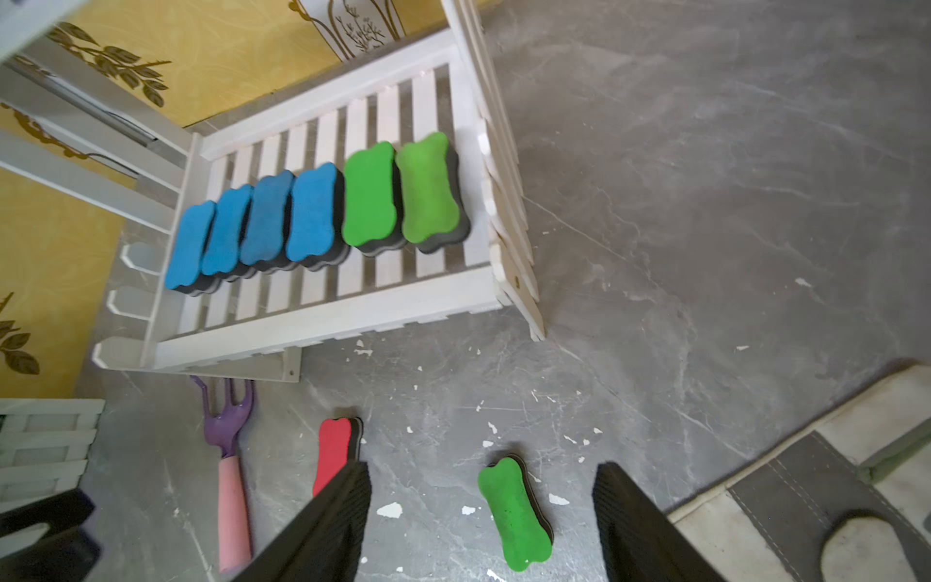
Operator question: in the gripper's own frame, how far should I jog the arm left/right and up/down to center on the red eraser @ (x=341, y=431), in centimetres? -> left: 13.5 / down: 17.1
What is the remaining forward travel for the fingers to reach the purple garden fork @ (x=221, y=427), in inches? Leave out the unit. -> 8.5
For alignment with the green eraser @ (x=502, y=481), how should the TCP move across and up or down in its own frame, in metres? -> right: 0.021 / down: 0.160
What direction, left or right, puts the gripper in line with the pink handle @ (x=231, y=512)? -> left
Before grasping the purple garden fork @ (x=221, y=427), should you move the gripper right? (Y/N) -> N
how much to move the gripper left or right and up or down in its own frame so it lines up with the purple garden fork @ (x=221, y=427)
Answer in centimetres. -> left: 30.3 / down: 21.7
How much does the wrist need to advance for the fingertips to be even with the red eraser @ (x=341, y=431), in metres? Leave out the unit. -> 0.170
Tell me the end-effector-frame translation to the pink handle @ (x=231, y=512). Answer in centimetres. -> left: 25.6 / down: 25.4 / forward: 14.5
